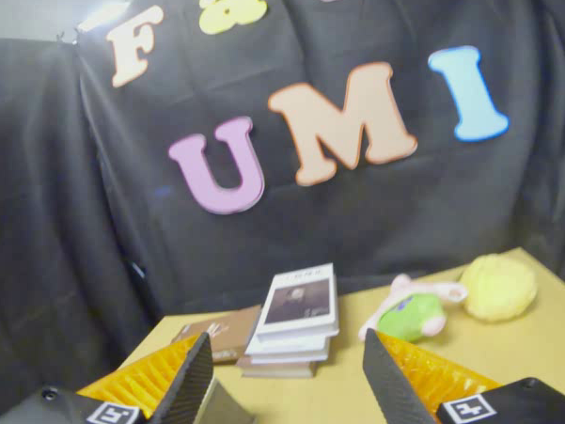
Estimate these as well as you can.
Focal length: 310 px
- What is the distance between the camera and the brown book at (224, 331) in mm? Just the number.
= 712
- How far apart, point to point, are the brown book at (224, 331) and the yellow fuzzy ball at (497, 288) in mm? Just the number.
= 640
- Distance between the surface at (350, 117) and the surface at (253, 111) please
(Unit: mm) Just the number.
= 300
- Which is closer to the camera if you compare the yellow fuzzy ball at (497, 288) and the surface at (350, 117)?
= yellow fuzzy ball at (497, 288)
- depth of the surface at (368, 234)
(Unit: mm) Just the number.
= 928
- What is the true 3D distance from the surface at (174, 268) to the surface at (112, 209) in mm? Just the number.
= 363
